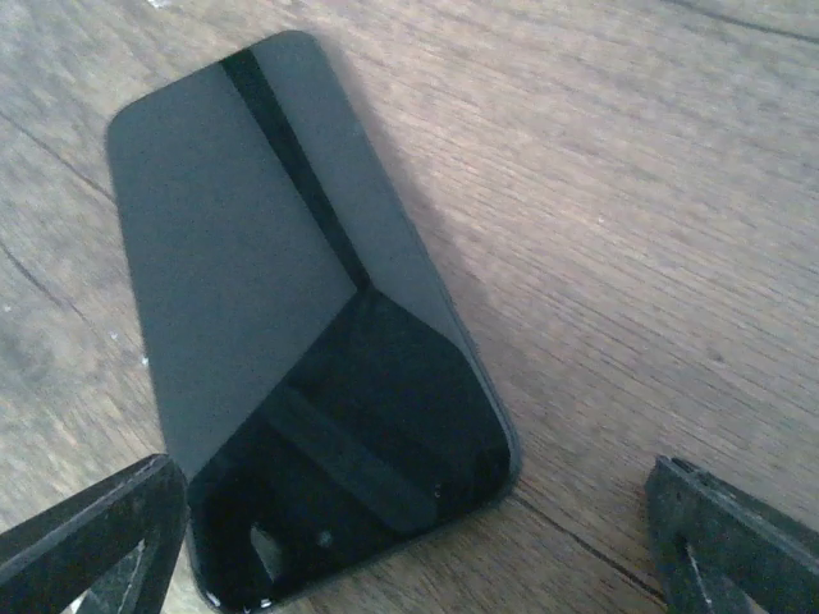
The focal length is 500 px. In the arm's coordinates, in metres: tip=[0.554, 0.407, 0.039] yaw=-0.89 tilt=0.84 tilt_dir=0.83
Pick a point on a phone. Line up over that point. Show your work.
Phone: pixel (334, 418)
Spot straight below the gripper: (420, 488)
Gap right in the image ~ -0.018 m
Gap up in the image ~ 0.014 m
Image right, in the arm's axes = (cos(yaw), sin(yaw)) = (cos(-0.89), sin(-0.89)) = (0.629, -0.777)
Image up, in the arm's axes = (-sin(yaw), cos(yaw)) = (0.777, 0.629)
Move = gap right * image right + gap up * image up = -0.018 * (0.629, -0.777) + 0.014 * (0.777, 0.629) = (0.000, 0.023) m
New position = tip + move = (0.554, 0.407) + (0.000, 0.023) = (0.554, 0.430) m
Distance to move = sqrt(0.000**2 + 0.023**2) = 0.023 m
Lined up to begin with (within 0.02 m)? 0.023 >= 0.02, so no
